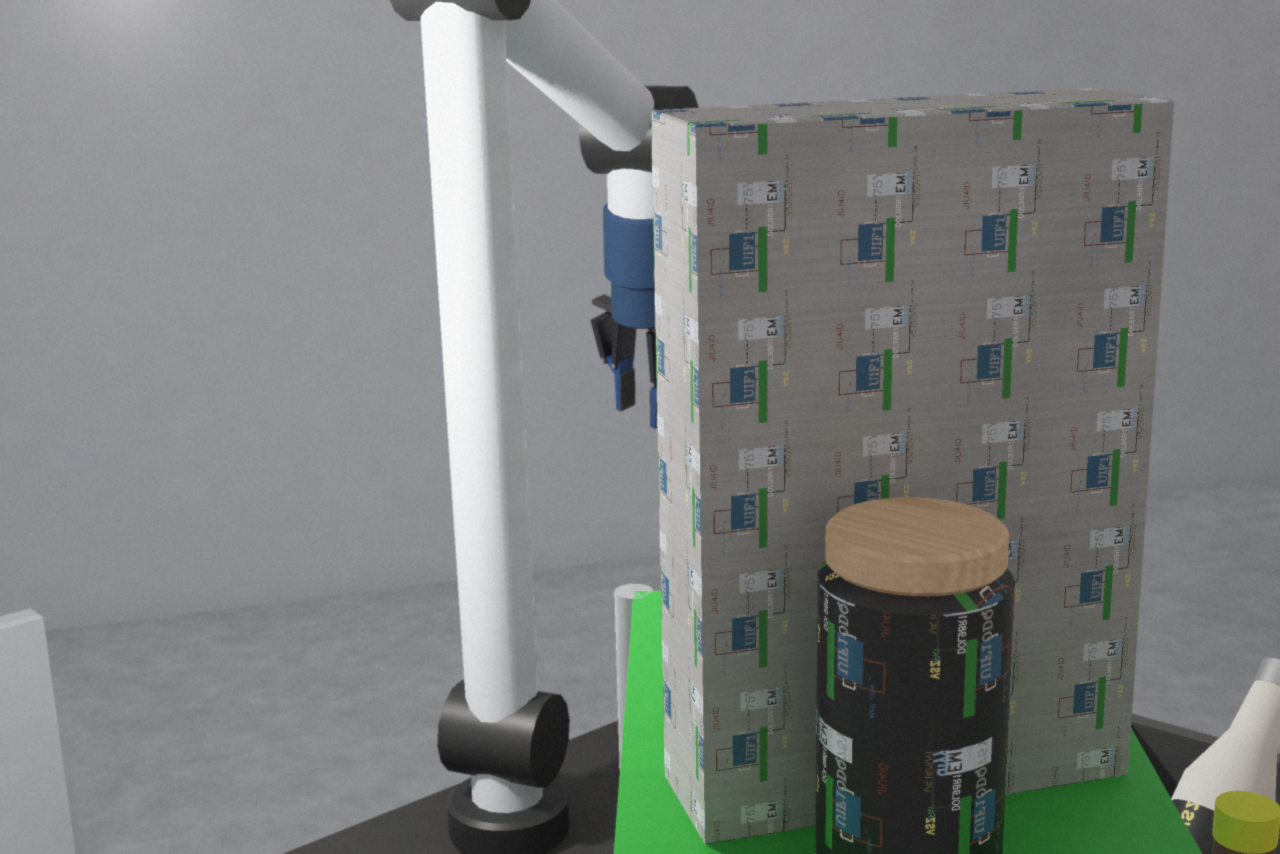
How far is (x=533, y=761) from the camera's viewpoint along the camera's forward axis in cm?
129.8

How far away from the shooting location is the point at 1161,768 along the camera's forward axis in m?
1.266

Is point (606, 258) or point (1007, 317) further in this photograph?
point (606, 258)

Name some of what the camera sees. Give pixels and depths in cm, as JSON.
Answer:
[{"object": "jar", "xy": [913, 679], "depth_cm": 57.6}]

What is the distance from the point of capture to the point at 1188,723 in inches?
116.29

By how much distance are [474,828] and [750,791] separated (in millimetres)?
699

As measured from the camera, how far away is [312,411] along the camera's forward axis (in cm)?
350.1

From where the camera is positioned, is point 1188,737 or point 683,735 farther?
point 1188,737

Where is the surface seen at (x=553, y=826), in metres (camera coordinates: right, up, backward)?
(-0.070, -0.323, -1.330)

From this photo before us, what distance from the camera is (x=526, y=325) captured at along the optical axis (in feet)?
11.737

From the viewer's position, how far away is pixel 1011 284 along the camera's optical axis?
63.1 centimetres

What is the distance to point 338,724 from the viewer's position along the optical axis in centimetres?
302.6

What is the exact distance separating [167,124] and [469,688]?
226.2cm

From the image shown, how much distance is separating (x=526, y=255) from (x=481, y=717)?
7.577 feet

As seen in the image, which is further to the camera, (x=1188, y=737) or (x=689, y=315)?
(x=1188, y=737)

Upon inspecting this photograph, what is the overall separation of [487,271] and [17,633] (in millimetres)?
936

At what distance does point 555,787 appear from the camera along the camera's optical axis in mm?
1366

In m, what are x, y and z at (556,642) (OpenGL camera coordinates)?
(-0.170, -0.439, -3.356)
